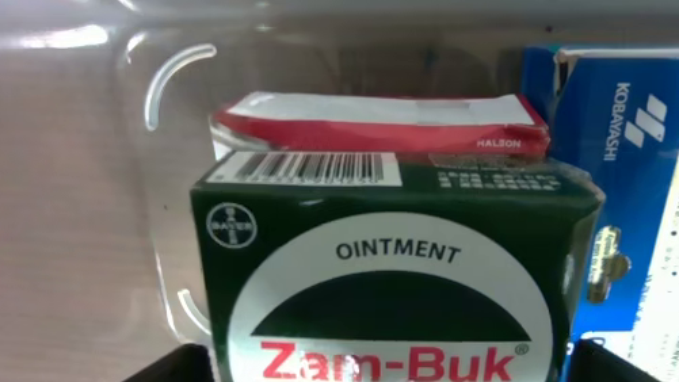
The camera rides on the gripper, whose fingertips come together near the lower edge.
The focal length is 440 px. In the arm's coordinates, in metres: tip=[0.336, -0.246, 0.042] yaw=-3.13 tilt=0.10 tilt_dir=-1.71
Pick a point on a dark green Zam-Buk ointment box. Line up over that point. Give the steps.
Dark green Zam-Buk ointment box: at (389, 331)
Spot straight below the gripper: (374, 365)
Offset right in the picture: about 0.002 m
Offset up in the picture: about 0.019 m
Picture right, in the arm's axes = (cos(yaw), sin(yaw)) = (cos(-3.13), sin(-3.13)) = (-1.000, -0.012)
Picture up, in the arm's axes = (-sin(yaw), cos(yaw)) = (0.012, -1.000)
Move = offset right * picture right + offset up * picture up = 0.002 * (-1.000, -0.012) + 0.019 * (0.012, -1.000) = (-0.002, -0.019) m
Target = tip + move = (0.336, -0.246) + (-0.002, -0.019) = (0.334, -0.265) m
Distance to move = sqrt((-0.002)^2 + (-0.019)^2) = 0.019 m
Lined up already (within 0.02 m)? 0.019 < 0.02, so yes
